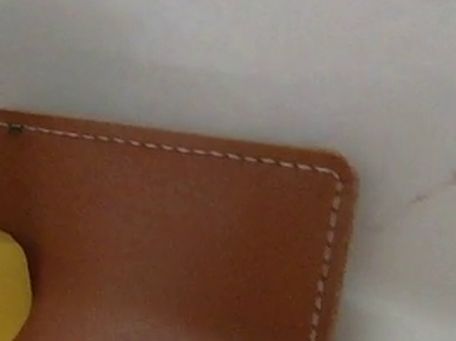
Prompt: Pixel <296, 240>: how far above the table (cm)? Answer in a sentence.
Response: It's 1.8 cm up.

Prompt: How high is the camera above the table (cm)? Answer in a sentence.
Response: The camera is at 13.5 cm.

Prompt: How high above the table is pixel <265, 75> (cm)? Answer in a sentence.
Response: It's 0.0 cm up.

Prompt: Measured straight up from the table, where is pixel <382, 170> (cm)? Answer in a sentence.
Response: It's 0.0 cm up.

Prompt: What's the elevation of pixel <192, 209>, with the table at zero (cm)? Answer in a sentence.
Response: It's 1.9 cm up.

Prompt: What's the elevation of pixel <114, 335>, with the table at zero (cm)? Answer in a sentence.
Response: It's 1.8 cm up.

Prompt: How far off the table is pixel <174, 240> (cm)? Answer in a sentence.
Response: Its height is 1.9 cm.

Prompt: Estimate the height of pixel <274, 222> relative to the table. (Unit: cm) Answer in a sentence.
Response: It's 1.8 cm up.

